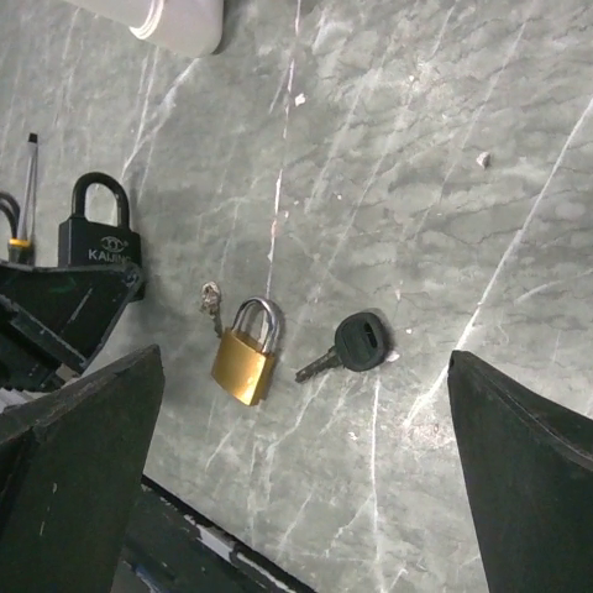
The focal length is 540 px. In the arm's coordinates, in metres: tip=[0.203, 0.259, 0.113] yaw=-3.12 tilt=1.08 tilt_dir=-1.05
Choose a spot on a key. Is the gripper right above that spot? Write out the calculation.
Key: at (358, 351)
Spot straight below the gripper: (471, 341)
Gap right in the image ≈ -0.054 m
Gap up in the image ≈ -0.007 m
Image right, in the arm's axes = (cos(yaw), sin(yaw)) = (cos(-3.12), sin(-3.12)) = (-1.000, -0.022)
Image up, in the arm's axes = (-sin(yaw), cos(yaw)) = (0.022, -1.000)
Move = gap right × image right + gap up × image up = -0.054 × (-1.000, -0.022) + (-0.007) × (0.022, -1.000) = (0.054, 0.008) m
Goal = tip + move = (0.203, 0.259) + (0.054, 0.008) = (0.257, 0.267) m
Distance to move = √(0.054² + 0.008²) = 0.055 m
Lined up (within 0.02 m)? 0.055 ≥ 0.02, so no
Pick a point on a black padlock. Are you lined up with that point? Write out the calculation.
Black padlock: at (96, 243)
Spot straight below the gripper: (471, 341)
Gap right in the image ≈ -0.243 m
Gap up in the image ≈ 0.055 m
Image right, in the arm's axes = (cos(yaw), sin(yaw)) = (cos(-3.12), sin(-3.12)) = (-1.000, -0.022)
Image up, in the arm's axes = (-sin(yaw), cos(yaw)) = (0.022, -1.000)
Move = gap right × image right + gap up × image up = -0.243 × (-1.000, -0.022) + 0.055 × (0.022, -1.000) = (0.244, -0.050) m
Goal = tip + move = (0.203, 0.259) + (0.244, -0.050) = (0.447, 0.209) m
Distance to move = √(0.244² + (-0.050)²) = 0.249 m
Lined up (within 0.02 m)? 0.249 ≥ 0.02, so no
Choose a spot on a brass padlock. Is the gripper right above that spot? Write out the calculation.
Brass padlock: at (242, 367)
Spot straight below the gripper: (471, 341)
Gap right in the image ≈ -0.129 m
Gap up in the image ≈ -0.019 m
Image right, in the arm's axes = (cos(yaw), sin(yaw)) = (cos(-3.12), sin(-3.12)) = (-1.000, -0.022)
Image up, in the arm's axes = (-sin(yaw), cos(yaw)) = (0.022, -1.000)
Move = gap right × image right + gap up × image up = -0.129 × (-1.000, -0.022) + (-0.019) × (0.022, -1.000) = (0.129, 0.022) m
Goal = tip + move = (0.203, 0.259) + (0.129, 0.022) = (0.332, 0.281) m
Distance to move = √(0.129² + 0.022²) = 0.131 m
Lined up (within 0.02 m)? 0.131 ≥ 0.02, so no
